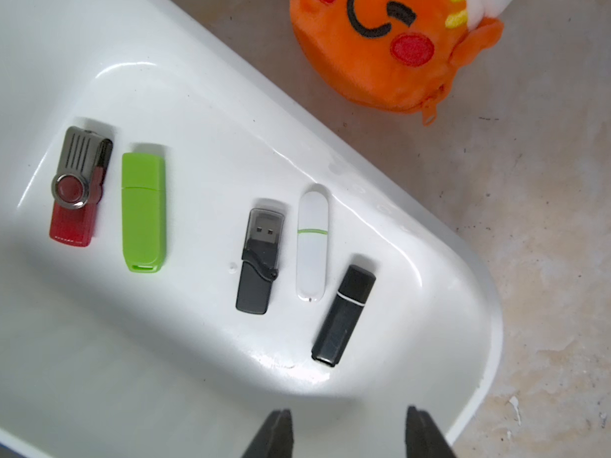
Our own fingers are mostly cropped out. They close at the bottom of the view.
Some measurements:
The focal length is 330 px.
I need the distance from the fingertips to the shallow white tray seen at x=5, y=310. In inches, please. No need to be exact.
Around 7 inches.

